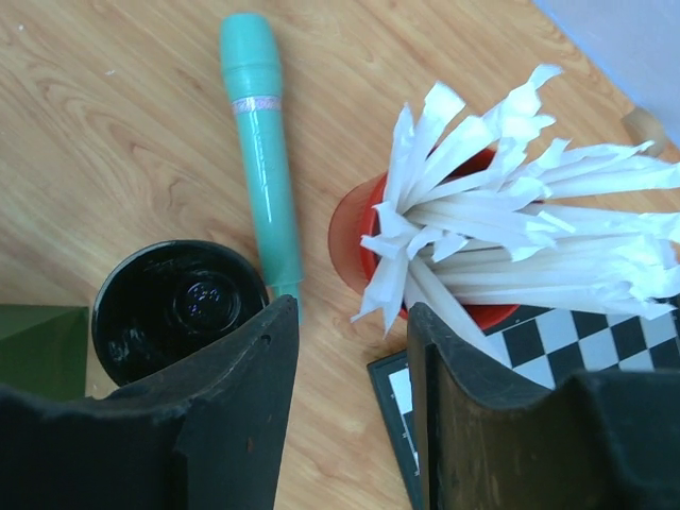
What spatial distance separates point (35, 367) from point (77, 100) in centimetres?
19.7

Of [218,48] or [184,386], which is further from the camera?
[218,48]

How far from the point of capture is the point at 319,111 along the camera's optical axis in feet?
1.250

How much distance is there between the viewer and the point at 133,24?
14.00 inches

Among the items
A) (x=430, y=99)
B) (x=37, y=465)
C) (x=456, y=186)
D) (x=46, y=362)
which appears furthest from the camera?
(x=46, y=362)

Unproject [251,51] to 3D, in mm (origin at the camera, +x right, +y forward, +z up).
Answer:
(-63, 329, 146)

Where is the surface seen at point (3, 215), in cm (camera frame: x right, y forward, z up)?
(-24.4, 34.5, 2.9)

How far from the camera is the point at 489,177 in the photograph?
18.2 cm

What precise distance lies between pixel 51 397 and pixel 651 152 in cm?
54.1

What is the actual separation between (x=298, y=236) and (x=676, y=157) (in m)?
0.396

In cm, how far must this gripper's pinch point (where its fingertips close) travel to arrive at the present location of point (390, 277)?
3.2

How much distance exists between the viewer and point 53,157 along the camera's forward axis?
350mm

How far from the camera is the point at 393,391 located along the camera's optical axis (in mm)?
378

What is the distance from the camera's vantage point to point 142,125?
14.13 inches

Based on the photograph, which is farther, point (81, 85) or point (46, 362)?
point (81, 85)

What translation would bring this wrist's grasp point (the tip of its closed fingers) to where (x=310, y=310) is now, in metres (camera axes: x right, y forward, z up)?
(-0.027, 0.236, -0.029)

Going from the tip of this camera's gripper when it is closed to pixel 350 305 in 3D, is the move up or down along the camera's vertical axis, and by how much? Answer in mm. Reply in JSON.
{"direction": "down", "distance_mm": 26}

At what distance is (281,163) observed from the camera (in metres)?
0.348

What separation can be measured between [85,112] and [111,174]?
5.0 centimetres

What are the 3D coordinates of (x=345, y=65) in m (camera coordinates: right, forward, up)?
(0.006, 0.384, 0.160)

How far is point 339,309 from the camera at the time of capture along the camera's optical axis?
0.388m

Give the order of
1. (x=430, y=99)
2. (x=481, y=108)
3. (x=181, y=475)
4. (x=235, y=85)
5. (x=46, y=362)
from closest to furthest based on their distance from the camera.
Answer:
1. (x=181, y=475)
2. (x=430, y=99)
3. (x=46, y=362)
4. (x=235, y=85)
5. (x=481, y=108)

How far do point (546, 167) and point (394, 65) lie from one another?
9.92 inches

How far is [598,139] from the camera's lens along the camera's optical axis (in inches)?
16.80

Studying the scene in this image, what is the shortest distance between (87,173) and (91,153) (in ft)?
0.051

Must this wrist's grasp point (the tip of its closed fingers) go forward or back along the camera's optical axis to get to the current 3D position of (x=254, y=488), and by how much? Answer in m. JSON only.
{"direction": "back", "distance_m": 0.052}

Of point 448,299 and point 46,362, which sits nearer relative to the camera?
point 448,299
